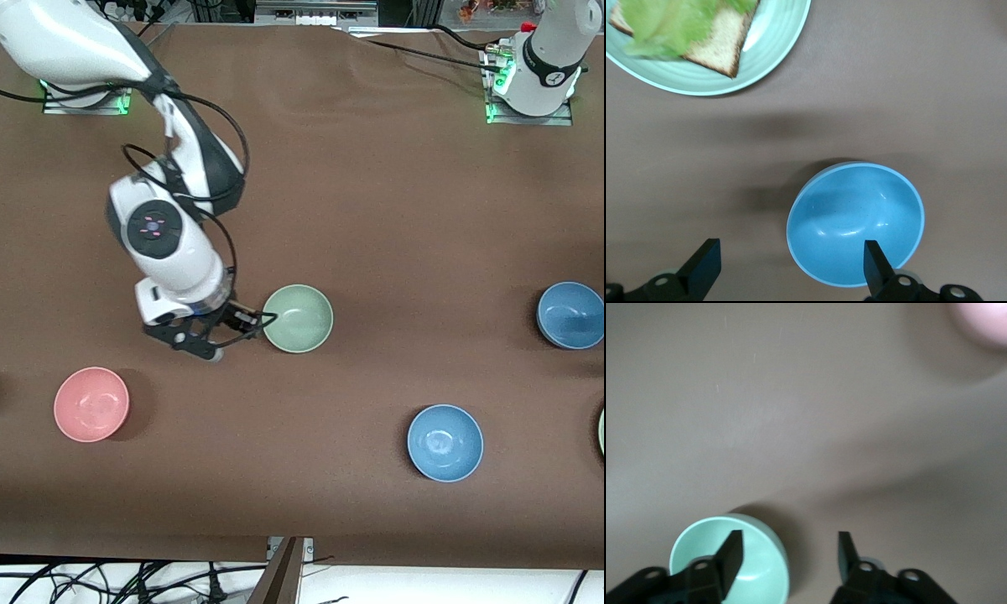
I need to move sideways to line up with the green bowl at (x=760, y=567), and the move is 4.7 cm to the left.
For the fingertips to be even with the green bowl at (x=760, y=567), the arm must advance 12.6 cm.
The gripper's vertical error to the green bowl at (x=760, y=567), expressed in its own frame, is 9.5 cm down.
